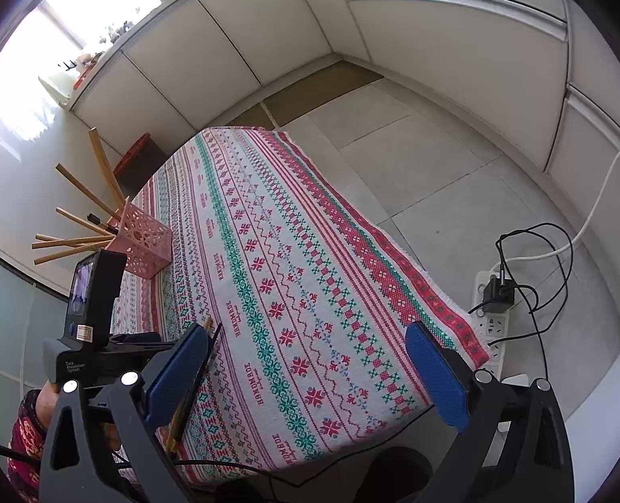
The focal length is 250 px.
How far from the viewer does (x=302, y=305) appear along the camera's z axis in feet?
0.689

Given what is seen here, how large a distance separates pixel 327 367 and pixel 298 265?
0.317 ft

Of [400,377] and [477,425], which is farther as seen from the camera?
[400,377]

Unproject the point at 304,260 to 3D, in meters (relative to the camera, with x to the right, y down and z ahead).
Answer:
(-0.005, 0.009, 0.229)

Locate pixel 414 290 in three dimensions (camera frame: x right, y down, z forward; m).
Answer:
(0.086, 0.032, 0.188)

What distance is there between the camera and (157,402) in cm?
5.7

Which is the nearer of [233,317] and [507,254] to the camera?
[233,317]

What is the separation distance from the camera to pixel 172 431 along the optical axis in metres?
0.195

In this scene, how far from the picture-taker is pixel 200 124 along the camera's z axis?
3.461ft

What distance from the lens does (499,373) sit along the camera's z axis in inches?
10.60

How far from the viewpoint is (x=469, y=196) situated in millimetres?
452

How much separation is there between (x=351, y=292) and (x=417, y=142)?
22.20 inches

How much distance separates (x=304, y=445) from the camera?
5.98 inches

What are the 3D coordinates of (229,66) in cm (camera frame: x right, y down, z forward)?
(-37.0, -86.4, 86.2)

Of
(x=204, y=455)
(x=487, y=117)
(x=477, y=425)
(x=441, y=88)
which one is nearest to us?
(x=477, y=425)

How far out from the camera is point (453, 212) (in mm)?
453

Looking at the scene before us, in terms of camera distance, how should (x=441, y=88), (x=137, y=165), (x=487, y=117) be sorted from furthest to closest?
(x=137, y=165) → (x=441, y=88) → (x=487, y=117)

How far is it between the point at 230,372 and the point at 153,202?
0.426m

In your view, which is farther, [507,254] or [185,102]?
[185,102]

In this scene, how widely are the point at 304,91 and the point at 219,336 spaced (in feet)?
3.617

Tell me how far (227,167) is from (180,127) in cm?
96.6

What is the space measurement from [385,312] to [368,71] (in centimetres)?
110.0

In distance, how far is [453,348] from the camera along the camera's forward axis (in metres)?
0.146
